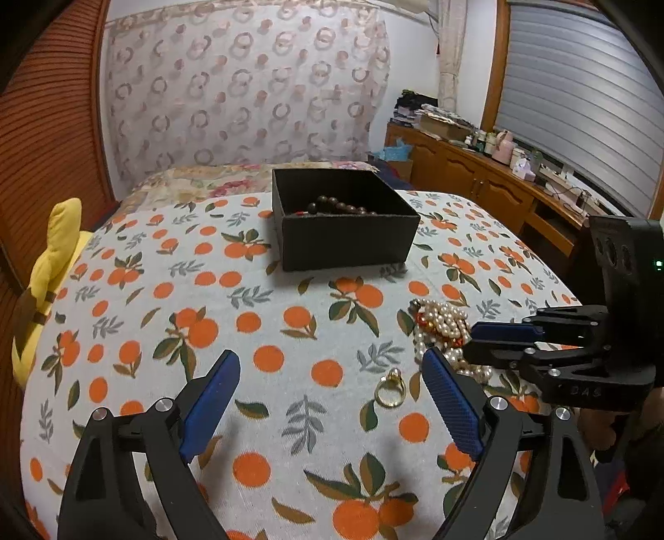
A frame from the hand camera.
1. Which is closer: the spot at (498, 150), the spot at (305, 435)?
spot at (305, 435)
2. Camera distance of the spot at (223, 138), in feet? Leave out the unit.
5.4
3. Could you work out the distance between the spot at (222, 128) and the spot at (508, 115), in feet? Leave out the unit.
7.2
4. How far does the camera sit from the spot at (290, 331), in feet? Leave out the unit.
0.6
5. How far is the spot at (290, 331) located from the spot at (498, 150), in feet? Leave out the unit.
6.1
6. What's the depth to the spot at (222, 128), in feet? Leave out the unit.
5.2
